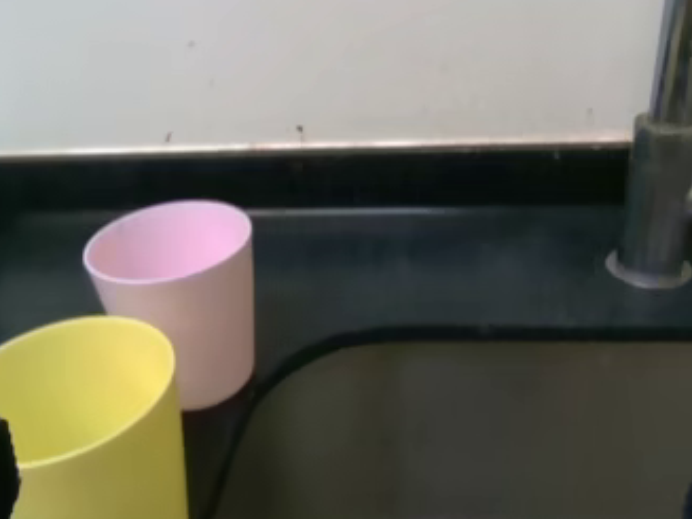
Suppose the picture is reflected across a vertical line. Would the pink cup at column 168, row 257 then sit to the right or left of the faucet?
Options: right | left
right
To bring the yellow cup at column 73, row 380 into the middle of the view after focusing on the faucet, should I tell the operator to pan right or left?
Options: left | right
left
Does the right side of the frame lie nearer to the yellow cup at column 73, row 380 than the left side does?
Options: no | yes
no
